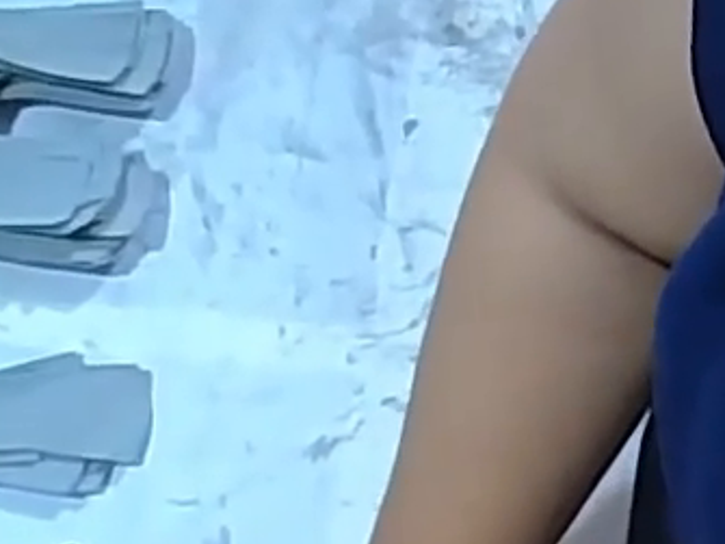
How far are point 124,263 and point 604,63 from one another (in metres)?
0.37

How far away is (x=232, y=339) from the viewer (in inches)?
28.01

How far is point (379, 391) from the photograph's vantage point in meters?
0.69

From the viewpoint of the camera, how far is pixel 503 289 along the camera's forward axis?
0.47 m

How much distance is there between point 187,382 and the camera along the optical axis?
702 millimetres

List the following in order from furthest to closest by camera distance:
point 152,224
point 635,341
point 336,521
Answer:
point 152,224, point 336,521, point 635,341

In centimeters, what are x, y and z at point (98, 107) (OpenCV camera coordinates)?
(-15.2, -9.7, 78.4)

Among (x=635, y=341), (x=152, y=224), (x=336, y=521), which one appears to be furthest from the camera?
(x=152, y=224)

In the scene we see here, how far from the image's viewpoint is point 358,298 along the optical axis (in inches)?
28.19

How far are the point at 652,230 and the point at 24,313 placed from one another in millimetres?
413

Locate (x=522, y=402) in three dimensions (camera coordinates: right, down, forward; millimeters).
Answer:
(59, 47, 474)

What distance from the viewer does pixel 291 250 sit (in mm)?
735

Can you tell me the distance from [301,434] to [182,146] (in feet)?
0.65

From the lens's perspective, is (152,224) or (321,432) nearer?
(321,432)

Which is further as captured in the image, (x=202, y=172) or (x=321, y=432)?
(x=202, y=172)

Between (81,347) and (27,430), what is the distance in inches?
2.03

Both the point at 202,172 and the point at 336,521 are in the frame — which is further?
the point at 202,172

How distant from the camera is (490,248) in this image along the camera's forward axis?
481mm

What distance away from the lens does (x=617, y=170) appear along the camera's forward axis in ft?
1.42

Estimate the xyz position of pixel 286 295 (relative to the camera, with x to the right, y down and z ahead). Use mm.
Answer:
(-40, 12, 721)

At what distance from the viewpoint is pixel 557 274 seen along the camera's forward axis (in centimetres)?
45.4

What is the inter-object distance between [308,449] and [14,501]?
14.4 cm

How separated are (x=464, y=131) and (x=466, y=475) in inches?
12.06
